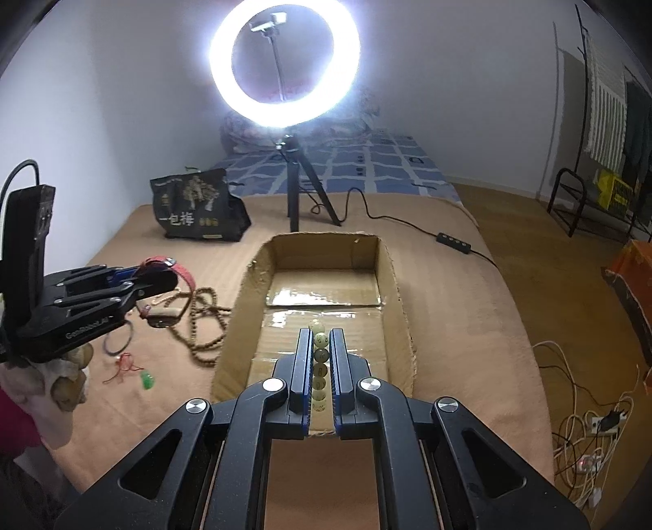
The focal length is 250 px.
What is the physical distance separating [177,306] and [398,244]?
392mm

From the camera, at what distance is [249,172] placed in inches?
33.91

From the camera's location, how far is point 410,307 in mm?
325

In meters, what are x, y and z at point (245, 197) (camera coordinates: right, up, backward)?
(-0.209, 0.203, -0.651)

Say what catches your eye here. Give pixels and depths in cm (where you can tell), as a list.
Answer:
- brown bead necklace [200,322]
- dark hair band [118,338]
- pale green bead bracelet [319,358]
- cardboard box [391,285]: 28.9 cm
- green charm [148,382]: 24.8 cm
- watch [179,271]: 17.6 cm

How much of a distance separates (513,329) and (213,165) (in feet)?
4.202

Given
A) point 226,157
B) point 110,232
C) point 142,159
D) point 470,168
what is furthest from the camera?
point 470,168

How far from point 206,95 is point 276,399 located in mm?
1294

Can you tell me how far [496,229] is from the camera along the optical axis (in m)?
1.078

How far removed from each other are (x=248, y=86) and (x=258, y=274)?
0.318 metres

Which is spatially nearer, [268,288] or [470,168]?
[268,288]

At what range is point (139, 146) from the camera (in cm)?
61.5

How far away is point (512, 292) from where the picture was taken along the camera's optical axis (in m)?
0.756

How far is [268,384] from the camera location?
77 millimetres

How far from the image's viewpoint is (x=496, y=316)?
0.295 meters

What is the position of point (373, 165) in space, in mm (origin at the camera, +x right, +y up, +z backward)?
(193, 385, -844)

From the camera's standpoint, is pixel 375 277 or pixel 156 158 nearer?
pixel 375 277

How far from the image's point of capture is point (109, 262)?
1.526 feet
